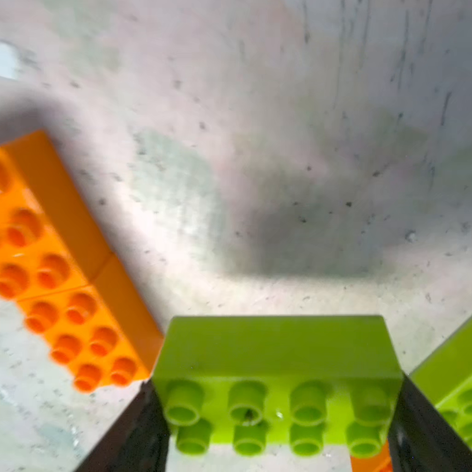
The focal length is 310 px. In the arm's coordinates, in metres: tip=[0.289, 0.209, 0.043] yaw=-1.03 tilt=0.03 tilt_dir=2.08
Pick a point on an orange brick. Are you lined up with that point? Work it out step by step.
Orange brick: pixel (5, 196)
Going straight down, the gripper lands at: (271, 382)
Offset right in the picture ≈ -0.079 m
Offset up in the picture ≈ 0.049 m
Picture right, in the arm's axes = (cos(yaw), sin(yaw)) = (cos(-1.03), sin(-1.03)) = (0.515, -0.857)
Picture up, in the arm's axes = (-sin(yaw), cos(yaw)) = (0.857, 0.515)
Move = offset right * picture right + offset up * picture up = -0.079 * (0.515, -0.857) + 0.049 * (0.857, 0.515) = (0.001, 0.093) m
Goal = tip + move = (0.289, 0.209) + (0.001, 0.093) = (0.290, 0.302) m
Length of the move = sqrt(0.001^2 + 0.093^2) = 0.093 m
Lined up (within 0.02 m)? 0.093 >= 0.02, so no
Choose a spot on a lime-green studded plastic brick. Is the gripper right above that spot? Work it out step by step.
Lime-green studded plastic brick: pixel (257, 381)
Going straight down, the gripper lands at: (271, 382)
Offset right in the picture ≈ -0.003 m
Offset up in the picture ≈ 0.016 m
Picture right, in the arm's axes = (cos(yaw), sin(yaw)) = (cos(-1.03), sin(-1.03)) = (0.515, -0.857)
Picture up, in the arm's axes = (-sin(yaw), cos(yaw)) = (0.857, 0.515)
Move = offset right * picture right + offset up * picture up = -0.003 * (0.515, -0.857) + 0.016 * (0.857, 0.515) = (0.012, 0.011) m
Goal = tip + move = (0.289, 0.209) + (0.012, 0.011) = (0.301, 0.220) m
Length of the move = sqrt(0.012^2 + 0.011^2) = 0.016 m
Lined up (within 0.02 m)? 0.016 < 0.02, so yes
